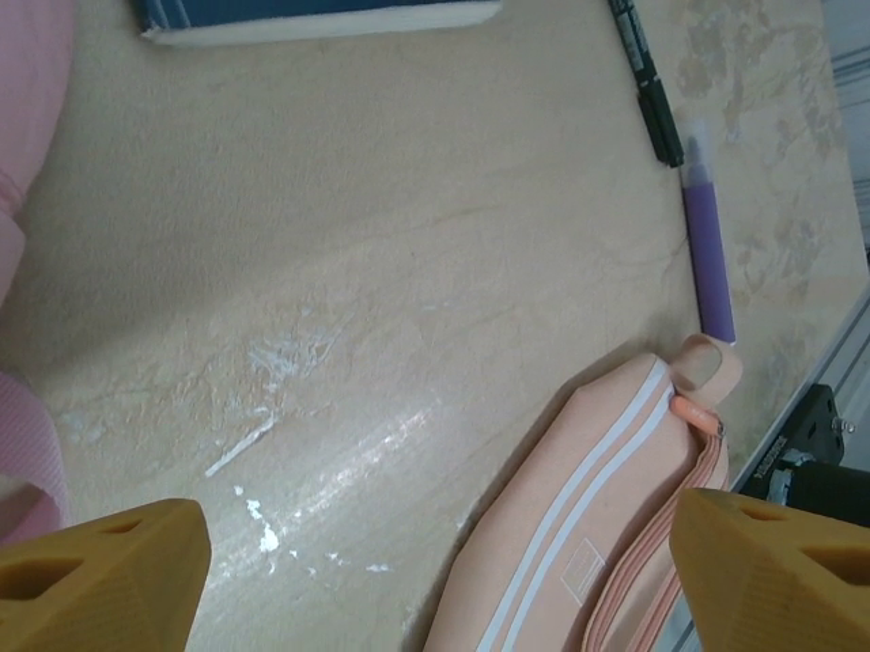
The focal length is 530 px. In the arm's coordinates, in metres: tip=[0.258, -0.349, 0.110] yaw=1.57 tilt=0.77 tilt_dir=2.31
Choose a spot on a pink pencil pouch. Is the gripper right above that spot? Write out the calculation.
Pink pencil pouch: pixel (563, 567)
Spot straight below the gripper: (266, 437)
Gap right in the picture ≈ 0.126 m
Gap up in the picture ≈ -0.067 m
Picture right, in the arm's axes = (cos(yaw), sin(yaw)) = (cos(1.57), sin(1.57)) = (0.001, 1.000)
Picture up, in the arm's axes = (-sin(yaw), cos(yaw)) = (-1.000, 0.001)
Move = gap right × picture right + gap up × picture up = 0.126 × (0.001, 1.000) + (-0.067) × (-1.000, 0.001) = (0.067, 0.126) m
Target = tip + move = (0.258, -0.349) + (0.067, 0.126) = (0.325, -0.223) m
Length of the move = √(0.067² + 0.126²) = 0.143 m
Lined up (within 0.02 m)? 0.143 ≥ 0.02, so no
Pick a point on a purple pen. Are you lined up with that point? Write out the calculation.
Purple pen: pixel (699, 190)
Spot straight below the gripper: (266, 437)
Gap right in the picture ≈ 0.235 m
Gap up in the picture ≈ 0.115 m
Picture right, in the arm's axes = (cos(yaw), sin(yaw)) = (cos(1.57), sin(1.57)) = (0.001, 1.000)
Picture up, in the arm's axes = (-sin(yaw), cos(yaw)) = (-1.000, 0.001)
Move = gap right × picture right + gap up × picture up = 0.235 × (0.001, 1.000) + 0.115 × (-1.000, 0.001) = (-0.115, 0.235) m
Target = tip + move = (0.258, -0.349) + (-0.115, 0.235) = (0.143, -0.114) m
Length of the move = √((-0.115)² + 0.235²) = 0.262 m
Lined up (within 0.02 m)? 0.262 ≥ 0.02, so no
